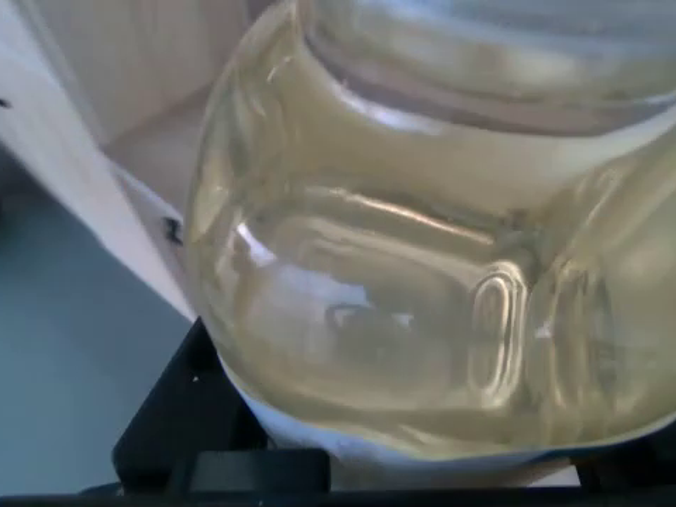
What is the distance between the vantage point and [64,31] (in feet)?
1.849

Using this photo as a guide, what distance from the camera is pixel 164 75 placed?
0.679 metres

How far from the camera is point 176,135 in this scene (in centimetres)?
65.9

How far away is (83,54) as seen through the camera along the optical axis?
1.948 ft

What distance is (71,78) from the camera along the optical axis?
1.952 ft

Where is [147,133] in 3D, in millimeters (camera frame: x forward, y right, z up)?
(686, -280, 178)

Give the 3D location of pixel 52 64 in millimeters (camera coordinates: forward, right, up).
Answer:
(574, -349, 233)

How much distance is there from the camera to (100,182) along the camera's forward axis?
77.3 centimetres

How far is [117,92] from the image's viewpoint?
2.120 feet

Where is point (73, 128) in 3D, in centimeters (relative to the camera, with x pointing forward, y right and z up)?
(67.1, -37.8, 17.9)

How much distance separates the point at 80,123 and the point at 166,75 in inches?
5.38

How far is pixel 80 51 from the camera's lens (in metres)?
0.589

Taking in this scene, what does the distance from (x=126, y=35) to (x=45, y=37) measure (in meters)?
0.098

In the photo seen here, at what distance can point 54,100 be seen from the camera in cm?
64.8
